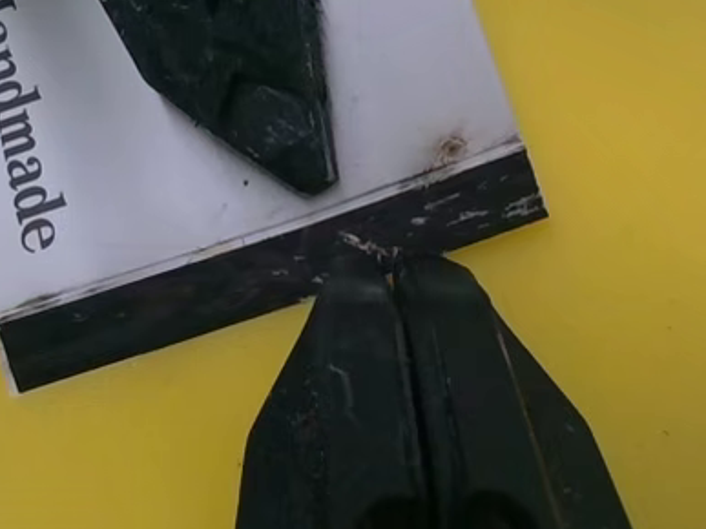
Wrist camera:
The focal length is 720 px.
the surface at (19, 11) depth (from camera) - 11.1 centimetres.
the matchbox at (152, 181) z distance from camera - 10.6 centimetres.
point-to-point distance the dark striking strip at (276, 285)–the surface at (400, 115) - 3.0 centimetres.
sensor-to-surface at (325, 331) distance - 7.5 centimetres.
